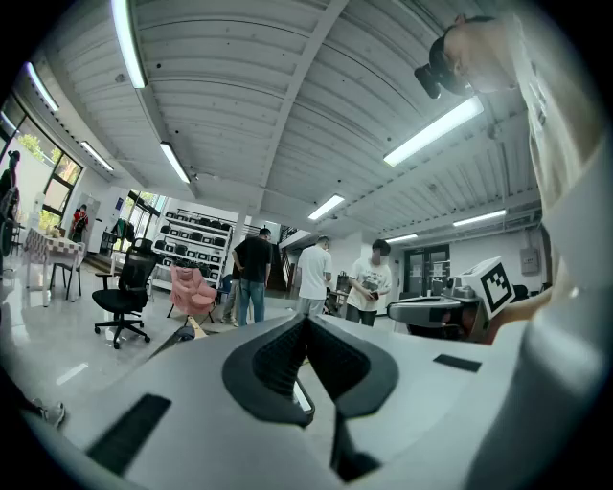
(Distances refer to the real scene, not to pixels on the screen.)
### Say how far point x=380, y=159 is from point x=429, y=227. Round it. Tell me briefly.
9 ft or so.

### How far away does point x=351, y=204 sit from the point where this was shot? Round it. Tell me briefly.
11 ft or so.

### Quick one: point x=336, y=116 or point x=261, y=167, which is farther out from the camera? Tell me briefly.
Probably point x=261, y=167.

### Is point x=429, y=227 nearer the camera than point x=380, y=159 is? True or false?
False.

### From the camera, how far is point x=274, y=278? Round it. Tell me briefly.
About 20 ft.

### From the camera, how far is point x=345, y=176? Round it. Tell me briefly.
About 8 ft.

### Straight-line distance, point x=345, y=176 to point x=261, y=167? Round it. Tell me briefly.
Looks like 5 ft.

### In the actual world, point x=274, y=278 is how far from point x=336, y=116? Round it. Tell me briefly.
~20 ft

